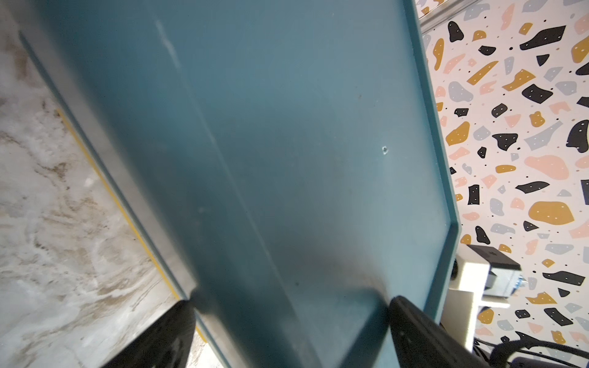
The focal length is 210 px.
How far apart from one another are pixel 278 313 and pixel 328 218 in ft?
0.113

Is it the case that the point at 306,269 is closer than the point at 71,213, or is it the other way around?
the point at 306,269

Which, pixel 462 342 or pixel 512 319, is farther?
pixel 512 319

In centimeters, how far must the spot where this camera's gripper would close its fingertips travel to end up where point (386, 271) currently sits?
4.8

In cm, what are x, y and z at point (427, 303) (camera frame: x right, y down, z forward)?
(8.3, 6.4, 12.5)

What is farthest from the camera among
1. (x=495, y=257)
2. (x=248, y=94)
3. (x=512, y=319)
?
(x=512, y=319)

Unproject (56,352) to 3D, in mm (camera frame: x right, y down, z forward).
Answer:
(-194, 125, 169)

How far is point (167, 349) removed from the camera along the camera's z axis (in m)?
0.074

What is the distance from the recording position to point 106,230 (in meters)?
0.194

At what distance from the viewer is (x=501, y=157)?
19.61 inches

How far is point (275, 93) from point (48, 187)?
0.229 meters

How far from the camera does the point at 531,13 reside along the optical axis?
0.422 m

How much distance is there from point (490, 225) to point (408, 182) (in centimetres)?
62.0

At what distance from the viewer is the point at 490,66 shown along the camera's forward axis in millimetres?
478

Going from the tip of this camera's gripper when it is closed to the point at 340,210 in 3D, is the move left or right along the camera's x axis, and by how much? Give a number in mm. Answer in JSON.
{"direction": "right", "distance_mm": 19}

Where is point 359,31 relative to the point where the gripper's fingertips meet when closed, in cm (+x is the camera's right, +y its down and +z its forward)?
(3.4, -12.5, 0.6)

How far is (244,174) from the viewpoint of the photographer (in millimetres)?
58

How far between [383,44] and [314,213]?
4.17 inches

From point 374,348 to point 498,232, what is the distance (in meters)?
0.668

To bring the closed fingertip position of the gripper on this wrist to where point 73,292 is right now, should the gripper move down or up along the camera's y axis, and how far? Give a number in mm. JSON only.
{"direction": "down", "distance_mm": 32}

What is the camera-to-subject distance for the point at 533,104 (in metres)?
0.449

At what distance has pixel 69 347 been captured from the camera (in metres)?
0.174

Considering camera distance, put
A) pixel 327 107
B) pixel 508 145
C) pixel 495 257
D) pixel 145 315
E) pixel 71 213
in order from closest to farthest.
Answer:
pixel 327 107, pixel 495 257, pixel 71 213, pixel 145 315, pixel 508 145

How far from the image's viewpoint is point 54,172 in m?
0.176

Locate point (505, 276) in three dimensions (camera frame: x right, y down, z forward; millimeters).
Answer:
(153, 56, 146)

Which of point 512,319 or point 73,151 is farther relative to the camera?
point 512,319

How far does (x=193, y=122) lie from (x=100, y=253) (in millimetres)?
220
